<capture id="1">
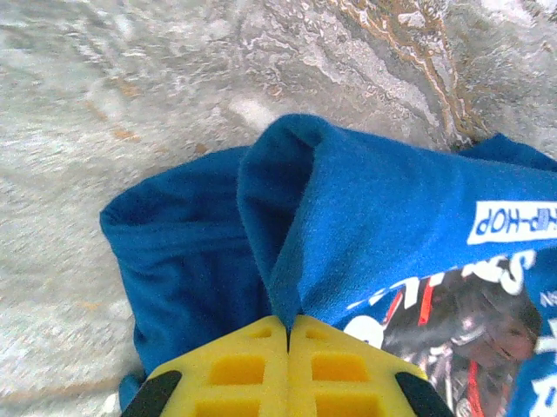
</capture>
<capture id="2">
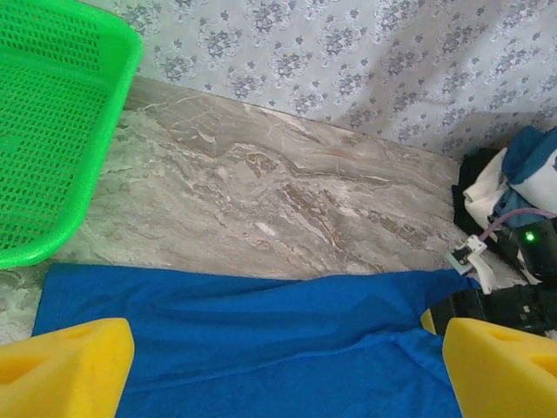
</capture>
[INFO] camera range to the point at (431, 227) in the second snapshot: 0.629 meters.
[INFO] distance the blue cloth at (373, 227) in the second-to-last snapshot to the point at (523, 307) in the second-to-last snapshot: 0.147 meters.
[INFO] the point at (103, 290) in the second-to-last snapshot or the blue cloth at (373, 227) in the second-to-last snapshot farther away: The point at (103, 290) in the second-to-last snapshot.
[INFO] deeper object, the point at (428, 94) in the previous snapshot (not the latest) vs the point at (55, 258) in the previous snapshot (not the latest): The point at (428, 94) in the previous snapshot (not the latest).
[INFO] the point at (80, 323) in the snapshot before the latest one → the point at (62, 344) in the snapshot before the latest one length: 0.013 meters.
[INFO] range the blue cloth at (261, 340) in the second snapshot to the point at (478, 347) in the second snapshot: 0.365 meters.
